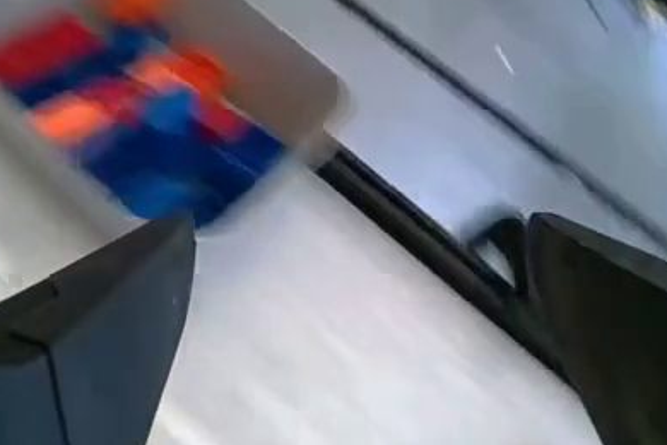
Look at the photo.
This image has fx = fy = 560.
If a curtain were drawn across the photo starting from the left edge, would the red block near (x=38, y=50) be hidden before the centre is?
a. no
b. yes
Answer: b
If the camera image were accidentally flipped horizontally twice, which side of the gripper would the red block near (x=38, y=50) be on, left or right?
a. right
b. left
Answer: b
If the arm reached for the image centre instead of the orange block near (x=67, y=118), which way would it be off from the orange block near (x=67, y=118), right or left?
a. right
b. left
Answer: a
